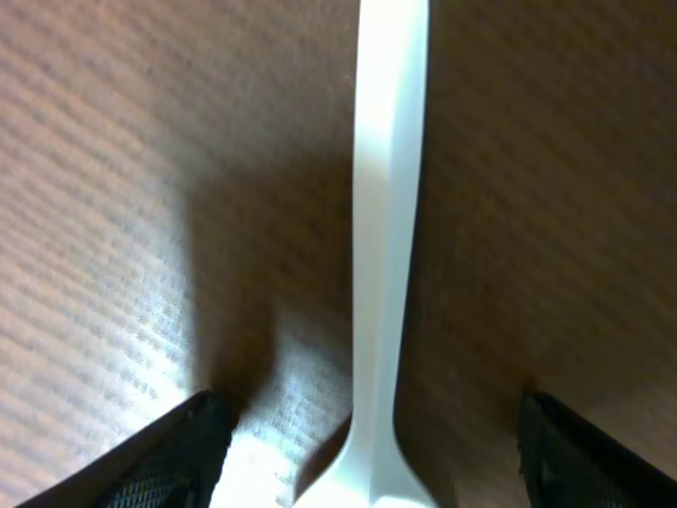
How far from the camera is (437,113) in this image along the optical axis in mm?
80

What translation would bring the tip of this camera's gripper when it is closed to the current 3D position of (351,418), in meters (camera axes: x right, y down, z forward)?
(-0.002, 0.001, 0.003)

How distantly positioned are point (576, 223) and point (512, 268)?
0.014 meters

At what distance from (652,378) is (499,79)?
6.9cm

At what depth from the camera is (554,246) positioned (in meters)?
0.085

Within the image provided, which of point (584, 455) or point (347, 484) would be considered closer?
point (584, 455)

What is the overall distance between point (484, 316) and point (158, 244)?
0.215 ft

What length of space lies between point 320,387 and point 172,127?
59 millimetres

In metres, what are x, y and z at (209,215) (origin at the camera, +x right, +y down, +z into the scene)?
(-0.024, -0.007, 0.089)

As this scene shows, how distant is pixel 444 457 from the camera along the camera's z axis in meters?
0.100

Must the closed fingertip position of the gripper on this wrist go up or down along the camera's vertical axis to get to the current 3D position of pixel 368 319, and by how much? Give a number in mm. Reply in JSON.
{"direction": "up", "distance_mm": 21}

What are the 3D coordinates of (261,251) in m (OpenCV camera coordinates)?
(-0.015, 0.000, 0.090)

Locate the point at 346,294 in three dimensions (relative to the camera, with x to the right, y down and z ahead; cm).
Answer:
(0.2, 0.8, 9.1)

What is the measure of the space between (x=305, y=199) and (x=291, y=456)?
0.057 m

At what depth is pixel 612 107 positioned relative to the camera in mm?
78

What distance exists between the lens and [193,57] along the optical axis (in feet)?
0.266

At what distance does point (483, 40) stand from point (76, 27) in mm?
70

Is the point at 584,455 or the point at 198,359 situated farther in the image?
the point at 198,359

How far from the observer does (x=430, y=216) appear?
8.5cm

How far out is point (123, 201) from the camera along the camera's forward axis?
8.9 centimetres

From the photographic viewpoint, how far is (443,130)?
0.266 ft

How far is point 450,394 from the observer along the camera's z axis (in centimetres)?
9.5

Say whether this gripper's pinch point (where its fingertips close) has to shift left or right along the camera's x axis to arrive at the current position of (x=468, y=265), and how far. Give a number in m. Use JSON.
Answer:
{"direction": "right", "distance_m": 0.020}

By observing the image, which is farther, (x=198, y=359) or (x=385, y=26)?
(x=198, y=359)

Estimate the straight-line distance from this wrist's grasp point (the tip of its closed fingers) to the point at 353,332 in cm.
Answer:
1.9
